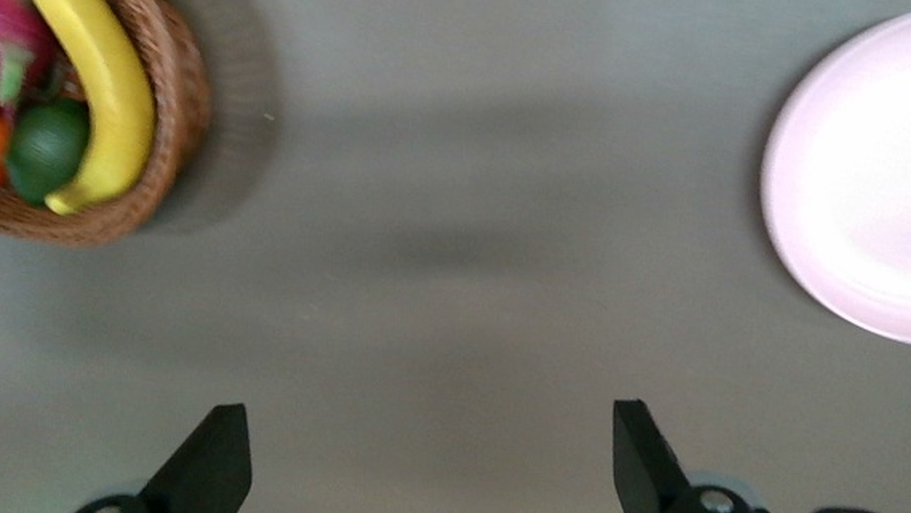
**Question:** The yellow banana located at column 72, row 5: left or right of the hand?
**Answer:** left

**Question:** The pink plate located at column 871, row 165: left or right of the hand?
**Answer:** right

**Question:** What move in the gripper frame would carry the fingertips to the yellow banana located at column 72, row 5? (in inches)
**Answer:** 10.5 in left, 6.1 in up and 11.4 in forward

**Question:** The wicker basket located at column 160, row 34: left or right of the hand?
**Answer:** left

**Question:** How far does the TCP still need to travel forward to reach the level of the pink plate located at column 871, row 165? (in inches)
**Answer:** 8.1 in

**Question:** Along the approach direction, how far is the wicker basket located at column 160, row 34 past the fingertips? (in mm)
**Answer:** 265 mm

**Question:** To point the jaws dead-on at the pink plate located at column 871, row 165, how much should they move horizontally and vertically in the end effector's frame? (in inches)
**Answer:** 9.9 in right and 1.9 in up

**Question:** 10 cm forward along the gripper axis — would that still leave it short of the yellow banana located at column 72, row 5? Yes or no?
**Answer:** yes

